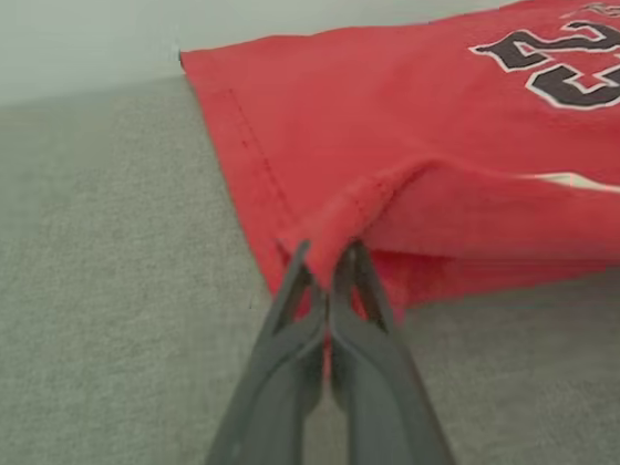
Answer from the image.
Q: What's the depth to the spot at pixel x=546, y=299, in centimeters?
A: 15.4 centimeters
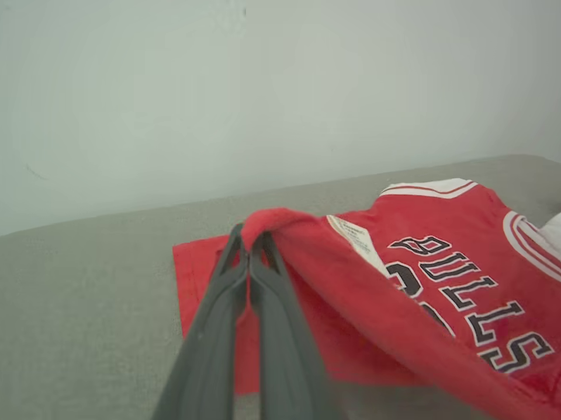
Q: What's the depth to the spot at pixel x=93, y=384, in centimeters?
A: 19.0 centimeters
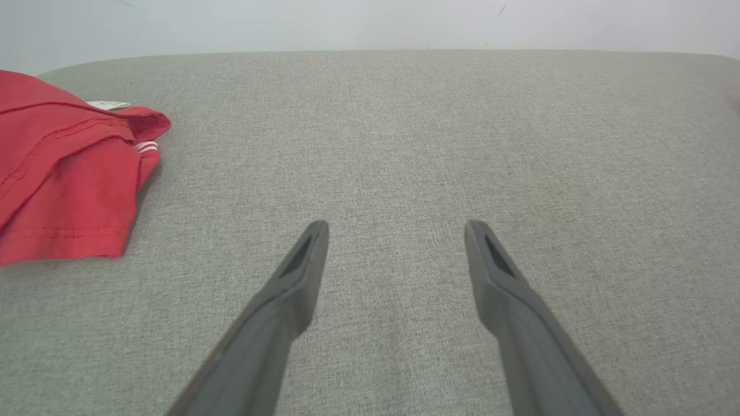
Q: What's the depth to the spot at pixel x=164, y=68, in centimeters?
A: 36.2 centimeters
